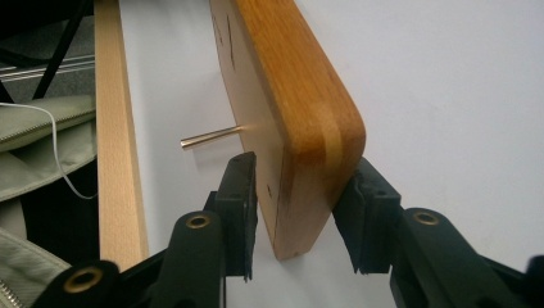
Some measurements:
distance the brass pin at (211, 137) to point (348, 34) = 18.5 cm
point (290, 175) depth value = 6.9 cm
camera range to the brass pin at (211, 137) = 20.3 cm
depth reading for point (503, 289) = 4.8 cm
point (175, 46) depth value = 25.8 cm
